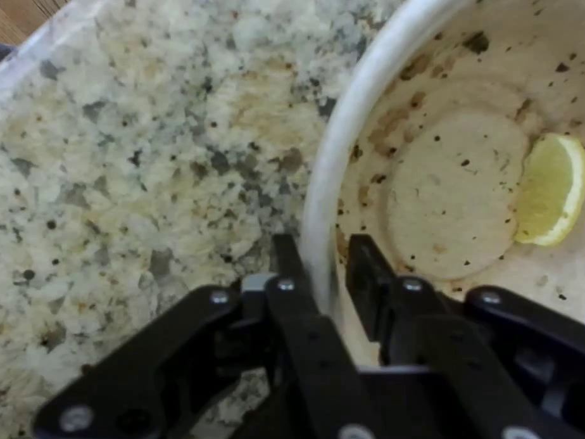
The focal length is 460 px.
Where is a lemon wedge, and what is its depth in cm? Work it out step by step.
Location: (553, 190)
Edge pixels: (540, 246), (563, 135)
Size in the image = √((563 - 540)² + (246 - 135)²) = 113 px
Actual size ≈ 4.7 cm
Distance from the camera = focal length × actual size / size in the image = 460 × 4.7 / 113 = 19.1 cm
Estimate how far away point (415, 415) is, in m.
0.084
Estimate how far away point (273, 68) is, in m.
0.187
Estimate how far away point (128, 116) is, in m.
0.177
